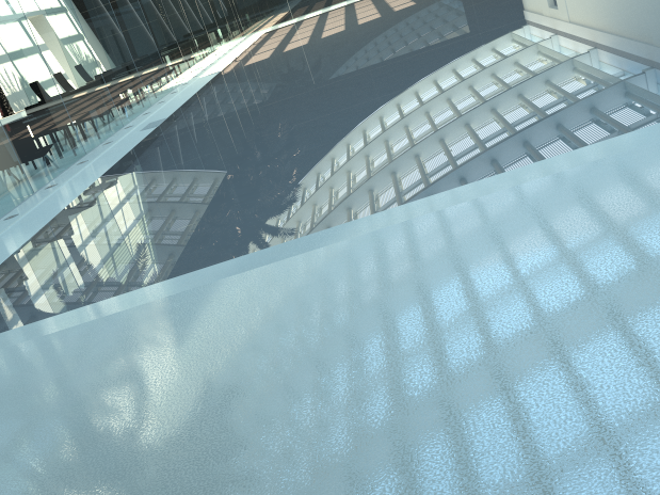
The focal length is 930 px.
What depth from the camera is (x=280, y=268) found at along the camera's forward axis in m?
5.67

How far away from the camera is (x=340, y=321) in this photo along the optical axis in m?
4.44

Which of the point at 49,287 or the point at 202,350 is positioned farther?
the point at 49,287

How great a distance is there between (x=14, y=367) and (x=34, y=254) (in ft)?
12.4

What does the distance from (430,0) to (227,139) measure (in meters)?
14.2

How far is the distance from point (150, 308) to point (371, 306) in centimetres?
182

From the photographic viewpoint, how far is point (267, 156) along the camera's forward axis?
10.1 m

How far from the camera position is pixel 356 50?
1841 cm

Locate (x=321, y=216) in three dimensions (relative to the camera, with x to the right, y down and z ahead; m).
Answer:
(-0.06, -0.22, 6.79)

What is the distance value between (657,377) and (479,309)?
1.14 meters

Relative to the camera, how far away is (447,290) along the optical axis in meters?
4.36

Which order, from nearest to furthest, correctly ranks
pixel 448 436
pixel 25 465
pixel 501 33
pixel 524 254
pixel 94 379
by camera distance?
pixel 448 436, pixel 25 465, pixel 524 254, pixel 94 379, pixel 501 33

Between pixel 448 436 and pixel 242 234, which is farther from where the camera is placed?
pixel 242 234

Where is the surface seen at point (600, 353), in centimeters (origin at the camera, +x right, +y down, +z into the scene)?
(96, 37, 324)

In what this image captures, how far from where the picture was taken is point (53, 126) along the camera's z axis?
15000mm

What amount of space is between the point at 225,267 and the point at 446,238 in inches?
69.0

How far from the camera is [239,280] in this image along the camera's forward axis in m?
5.73

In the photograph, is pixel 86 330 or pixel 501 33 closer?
pixel 86 330

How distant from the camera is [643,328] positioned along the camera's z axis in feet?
10.9

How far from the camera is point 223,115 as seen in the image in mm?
15276

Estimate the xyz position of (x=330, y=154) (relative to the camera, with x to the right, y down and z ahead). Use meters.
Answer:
(0.01, -0.86, 9.01)

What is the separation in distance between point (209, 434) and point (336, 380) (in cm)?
56

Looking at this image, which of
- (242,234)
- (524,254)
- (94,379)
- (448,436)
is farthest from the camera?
(242,234)
